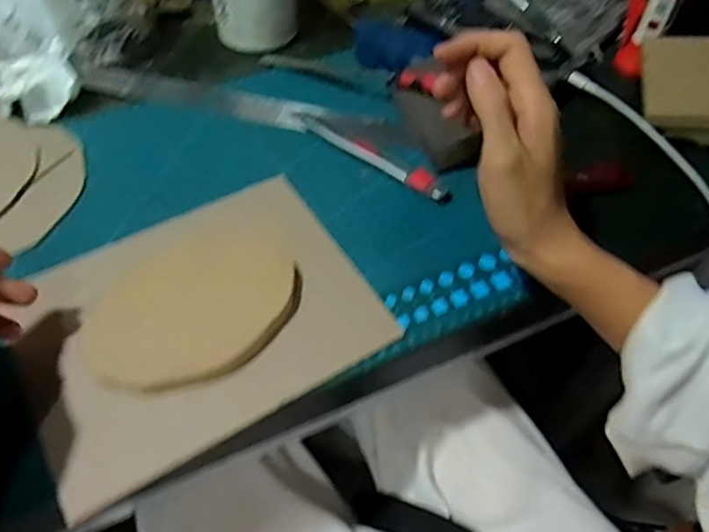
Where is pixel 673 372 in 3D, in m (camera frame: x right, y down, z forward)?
(0.179, 0.060, 0.323)

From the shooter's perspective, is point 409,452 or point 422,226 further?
point 409,452

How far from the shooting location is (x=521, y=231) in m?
0.332

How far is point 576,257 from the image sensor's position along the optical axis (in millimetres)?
335

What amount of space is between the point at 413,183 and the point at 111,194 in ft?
0.716

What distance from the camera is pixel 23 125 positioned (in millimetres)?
464

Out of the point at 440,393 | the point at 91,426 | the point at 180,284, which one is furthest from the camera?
the point at 440,393

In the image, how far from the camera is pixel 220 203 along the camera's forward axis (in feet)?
1.400

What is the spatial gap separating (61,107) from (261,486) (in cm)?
33.6

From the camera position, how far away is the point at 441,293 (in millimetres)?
381

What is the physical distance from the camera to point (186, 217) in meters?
0.418

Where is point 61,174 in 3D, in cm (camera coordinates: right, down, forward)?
(-21.4, -6.7, 43.4)

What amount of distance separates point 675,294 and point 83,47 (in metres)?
0.495

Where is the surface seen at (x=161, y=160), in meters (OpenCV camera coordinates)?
(-0.145, -0.080, 0.447)

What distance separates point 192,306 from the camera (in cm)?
36.6

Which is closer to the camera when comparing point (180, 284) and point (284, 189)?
point (180, 284)

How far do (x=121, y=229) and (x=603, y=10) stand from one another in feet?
1.623

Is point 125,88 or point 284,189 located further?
point 125,88

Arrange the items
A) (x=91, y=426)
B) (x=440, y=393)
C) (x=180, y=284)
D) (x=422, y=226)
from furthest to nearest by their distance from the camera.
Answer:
(x=440, y=393) → (x=422, y=226) → (x=180, y=284) → (x=91, y=426)

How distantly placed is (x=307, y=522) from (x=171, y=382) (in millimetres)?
174

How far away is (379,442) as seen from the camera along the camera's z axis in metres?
0.489

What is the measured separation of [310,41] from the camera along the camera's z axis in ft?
1.783

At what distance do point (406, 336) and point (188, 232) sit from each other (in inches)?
6.55
